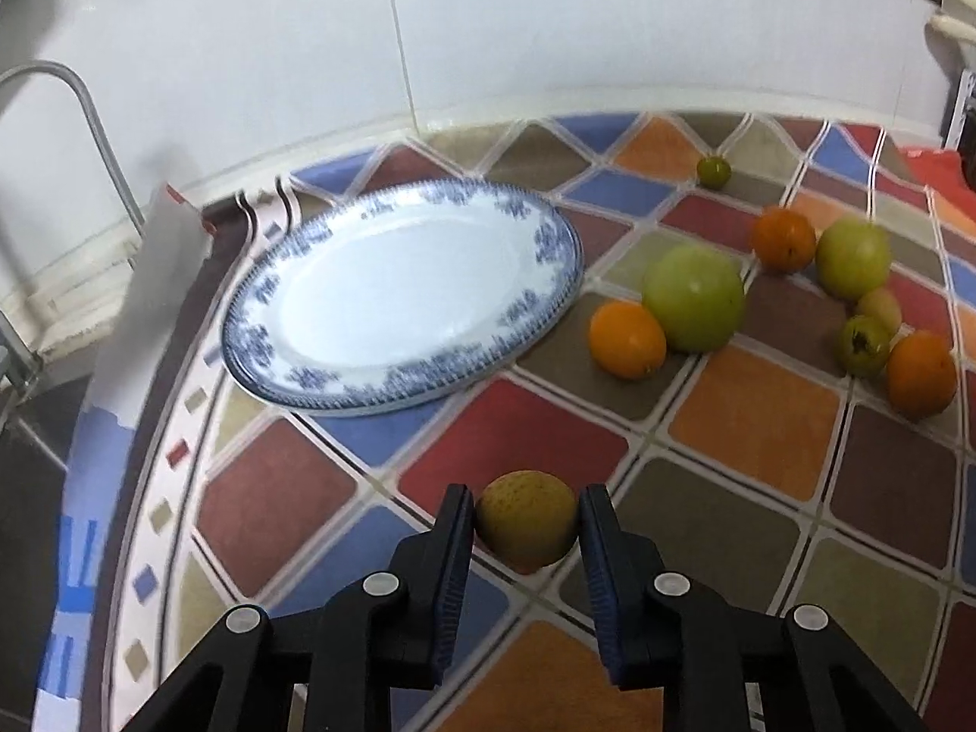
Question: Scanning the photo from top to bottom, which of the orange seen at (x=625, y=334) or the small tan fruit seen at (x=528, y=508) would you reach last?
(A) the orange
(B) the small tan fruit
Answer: B

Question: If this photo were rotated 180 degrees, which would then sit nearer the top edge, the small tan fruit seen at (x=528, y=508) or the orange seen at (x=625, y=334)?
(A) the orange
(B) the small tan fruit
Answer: B

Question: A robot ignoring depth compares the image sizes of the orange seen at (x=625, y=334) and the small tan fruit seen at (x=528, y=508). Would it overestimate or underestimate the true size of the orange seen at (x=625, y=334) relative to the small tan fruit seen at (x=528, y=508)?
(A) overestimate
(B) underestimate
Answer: B

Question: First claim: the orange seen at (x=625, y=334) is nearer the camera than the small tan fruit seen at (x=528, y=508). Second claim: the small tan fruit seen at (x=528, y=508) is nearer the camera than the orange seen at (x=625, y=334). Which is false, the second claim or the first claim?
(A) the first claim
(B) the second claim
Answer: A

